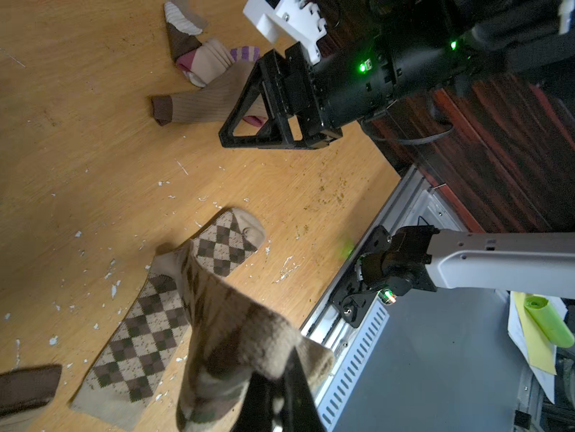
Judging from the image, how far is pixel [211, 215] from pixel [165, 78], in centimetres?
about 23 centimetres
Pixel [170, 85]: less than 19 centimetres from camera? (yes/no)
no
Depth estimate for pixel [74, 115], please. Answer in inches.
about 13 inches
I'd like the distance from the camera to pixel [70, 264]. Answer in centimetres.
about 28 centimetres
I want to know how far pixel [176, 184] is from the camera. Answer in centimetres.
about 36 centimetres
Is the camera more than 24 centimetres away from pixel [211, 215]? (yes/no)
yes
